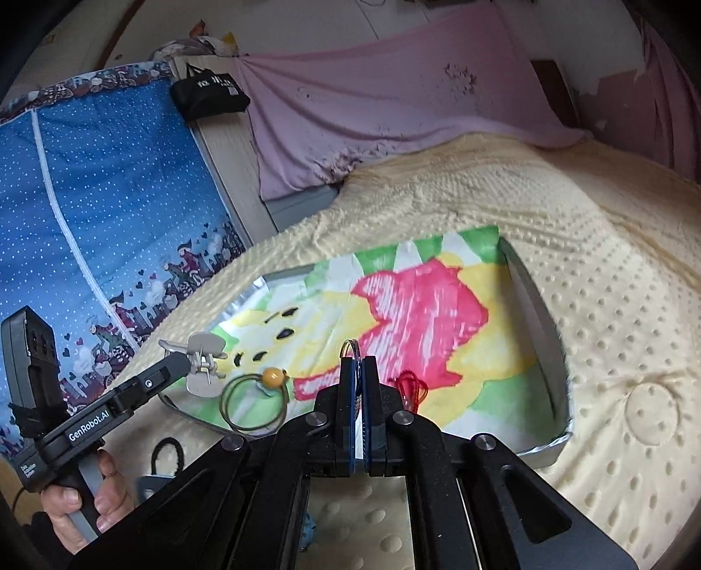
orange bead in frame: True
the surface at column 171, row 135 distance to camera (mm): 844
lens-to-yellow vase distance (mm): Not in this picture
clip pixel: column 204, row 364
